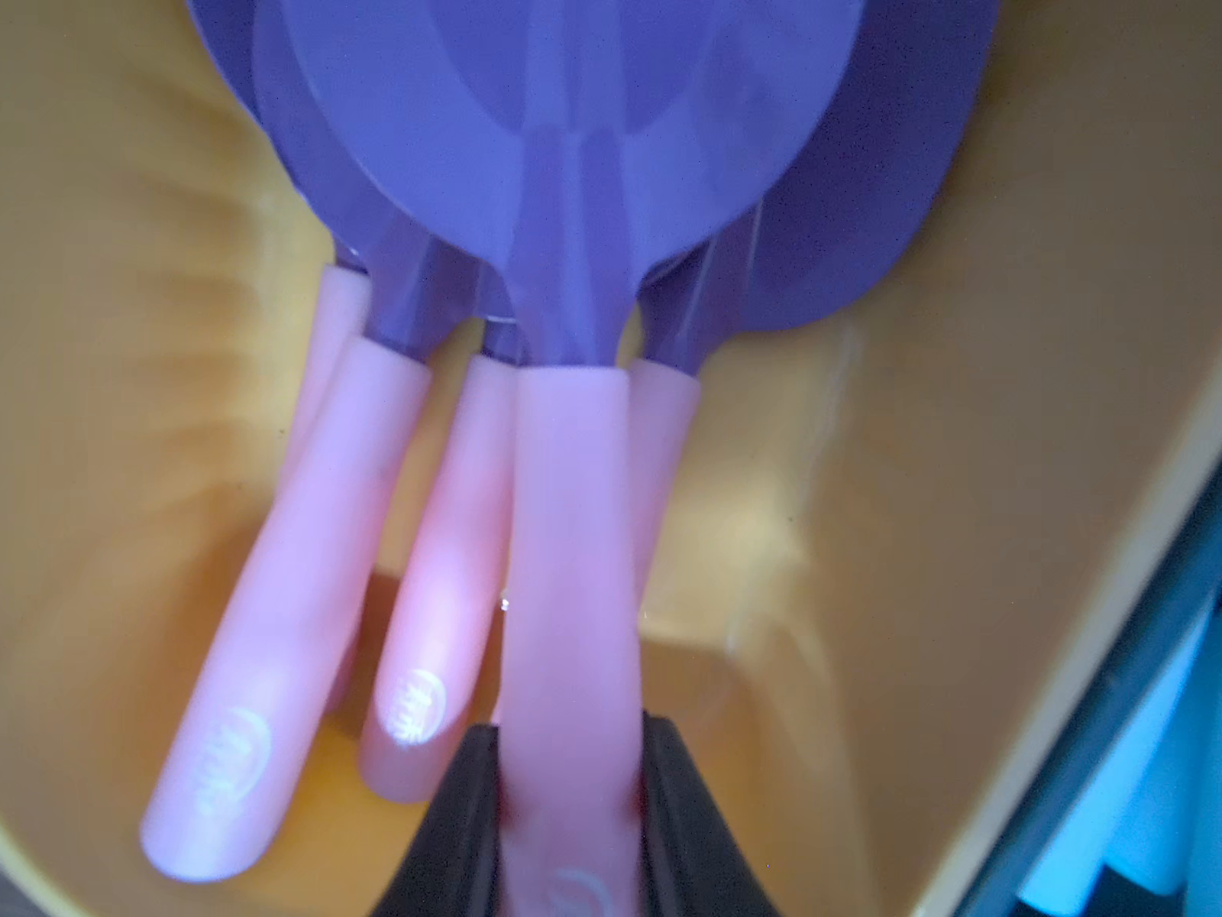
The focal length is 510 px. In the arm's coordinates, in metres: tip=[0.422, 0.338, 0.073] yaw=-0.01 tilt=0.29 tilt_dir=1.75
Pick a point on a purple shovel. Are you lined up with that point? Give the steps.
Purple shovel: pixel (568, 516)
Going straight down, the gripper lands at: (573, 758)
Gap right in the picture ≈ -0.001 m
Gap up in the picture ≈ 0.046 m
Picture right, in the arm's axes = (cos(yaw), sin(yaw)) = (cos(-0.01), sin(-0.01)) = (1.000, -0.010)
Picture up, in the arm's axes = (-sin(yaw), cos(yaw)) = (0.010, 1.000)
Move = gap right * picture right + gap up * picture up = -0.001 * (1.000, -0.010) + 0.046 * (0.010, 1.000) = (-0.001, 0.046) m
Target = tip + move = (0.422, 0.338) + (-0.001, 0.046) = (0.421, 0.384) m
Length of the move = sqrt((-0.001)^2 + 0.046^2) = 0.046 m
Lined up (within 0.02 m)? 0.046 >= 0.02, so no
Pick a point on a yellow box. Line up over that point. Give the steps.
Yellow box: pixel (32, 398)
Going straight down, the gripper lands at: (573, 758)
Gap right in the picture ≈ -0.092 m
Gap up in the picture ≈ 0.060 m
Picture right, in the arm's axes = (cos(yaw), sin(yaw)) = (cos(-0.01), sin(-0.01)) = (1.000, -0.010)
Picture up, in the arm's axes = (-sin(yaw), cos(yaw)) = (0.010, 1.000)
Move = gap right * picture right + gap up * picture up = -0.092 * (1.000, -0.010) + 0.060 * (0.010, 1.000) = (-0.091, 0.061) m
Target = tip + move = (0.422, 0.338) + (-0.091, 0.061) = (0.331, 0.399) m
Length of the move = sqrt((-0.091)^2 + 0.061^2) = 0.110 m
Already lined up (within 0.02 m)? 0.110 >= 0.02, so no
